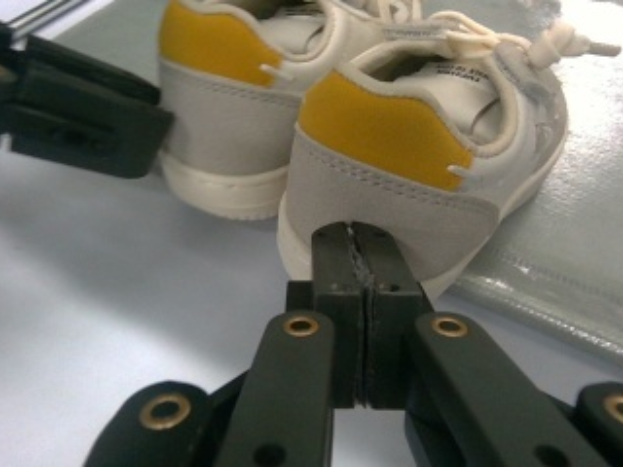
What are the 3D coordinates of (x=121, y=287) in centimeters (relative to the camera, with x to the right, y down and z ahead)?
(-7.2, 2.0, 16.1)

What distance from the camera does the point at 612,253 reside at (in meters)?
0.164

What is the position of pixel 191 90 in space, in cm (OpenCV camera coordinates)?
(-3.7, -4.4, 13.0)

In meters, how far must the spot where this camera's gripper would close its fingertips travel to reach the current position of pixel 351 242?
0.022

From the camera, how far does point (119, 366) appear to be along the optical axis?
0.470 ft

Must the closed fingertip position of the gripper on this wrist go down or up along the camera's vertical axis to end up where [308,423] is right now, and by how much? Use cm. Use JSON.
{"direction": "down", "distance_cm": 1.7}

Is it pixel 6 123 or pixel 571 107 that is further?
pixel 571 107

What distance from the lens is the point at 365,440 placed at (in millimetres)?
129

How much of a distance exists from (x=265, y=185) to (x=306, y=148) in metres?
0.058

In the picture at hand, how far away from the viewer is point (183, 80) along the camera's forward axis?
129 mm

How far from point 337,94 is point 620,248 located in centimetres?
14.7

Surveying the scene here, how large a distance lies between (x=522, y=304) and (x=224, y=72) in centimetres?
12.8

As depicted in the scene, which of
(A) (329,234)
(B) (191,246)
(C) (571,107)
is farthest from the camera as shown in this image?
(C) (571,107)

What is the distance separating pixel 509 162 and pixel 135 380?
129 mm

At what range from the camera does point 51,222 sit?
17.9cm

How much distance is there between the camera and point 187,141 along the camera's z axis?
141 mm

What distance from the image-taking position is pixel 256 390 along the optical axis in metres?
0.056

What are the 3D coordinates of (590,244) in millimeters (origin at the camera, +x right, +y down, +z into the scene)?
(111, 4, 167)

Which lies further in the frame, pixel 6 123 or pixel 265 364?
pixel 6 123

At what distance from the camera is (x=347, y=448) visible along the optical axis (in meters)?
0.128

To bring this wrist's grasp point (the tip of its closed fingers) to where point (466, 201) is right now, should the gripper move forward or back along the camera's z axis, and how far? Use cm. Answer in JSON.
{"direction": "back", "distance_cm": 2.5}

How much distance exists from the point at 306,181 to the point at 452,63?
0.041 m

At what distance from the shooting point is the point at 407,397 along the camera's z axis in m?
0.075

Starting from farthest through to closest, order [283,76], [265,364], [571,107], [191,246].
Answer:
1. [571,107]
2. [191,246]
3. [283,76]
4. [265,364]

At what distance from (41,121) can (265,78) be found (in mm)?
62

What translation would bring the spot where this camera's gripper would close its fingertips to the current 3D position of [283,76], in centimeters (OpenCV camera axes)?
(-1.8, -5.3, 1.4)
